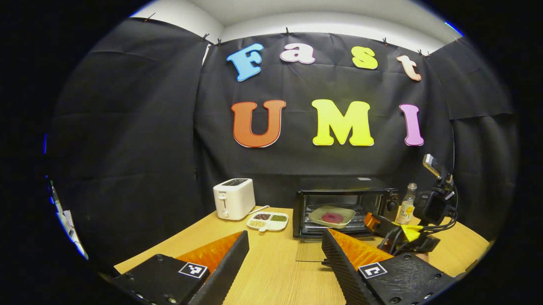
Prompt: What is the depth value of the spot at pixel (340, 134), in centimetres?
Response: It's roughly 76.0 centimetres from the lens.

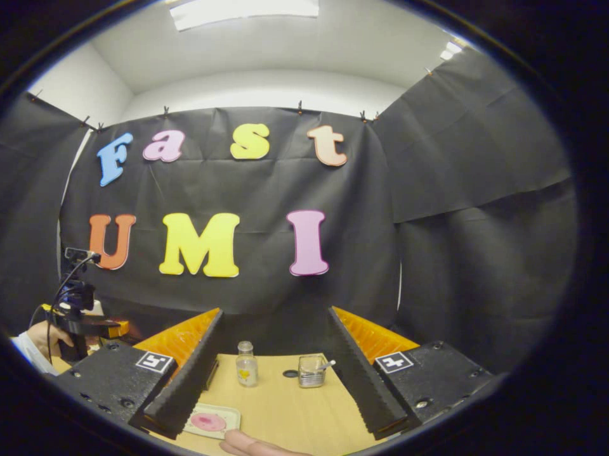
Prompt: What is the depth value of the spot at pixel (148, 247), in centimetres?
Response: It's roughly 68.6 centimetres from the lens.

